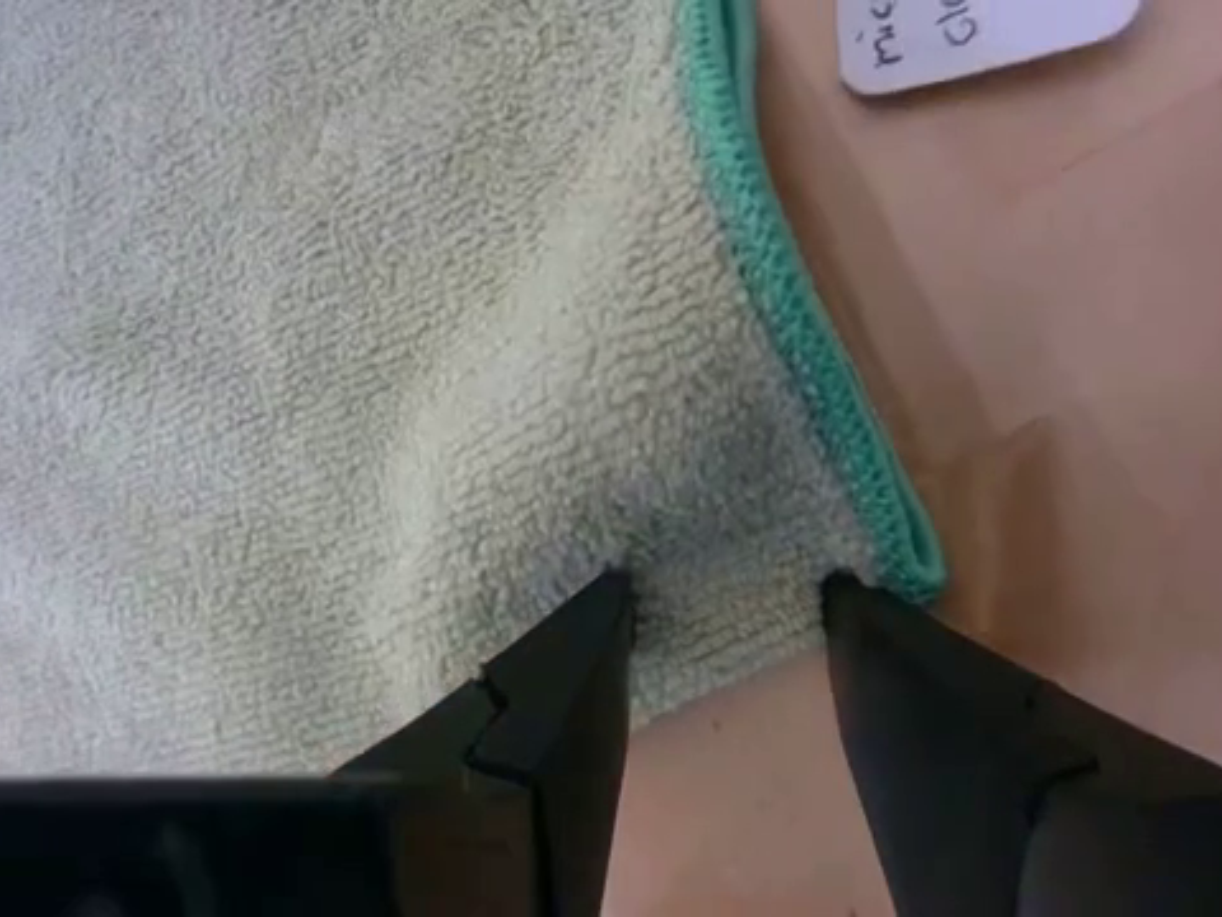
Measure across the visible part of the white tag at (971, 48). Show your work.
True span ~ 3.2 cm
Edge pixels: (838, 48), (1083, 48)
Apparent span = 1083 - 838 = 245 px
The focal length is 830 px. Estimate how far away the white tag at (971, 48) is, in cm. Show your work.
Distance from the camera = focal length * true span / apparent span = 830 * 3.2 / 245 = 10.8 cm
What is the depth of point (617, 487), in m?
0.117
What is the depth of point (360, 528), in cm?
14.4
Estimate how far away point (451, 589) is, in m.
0.128
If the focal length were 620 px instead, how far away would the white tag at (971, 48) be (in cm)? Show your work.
Distance from the camera = focal length * true span / apparent span = 620 * 3.2 / 245 = 8.1 cm
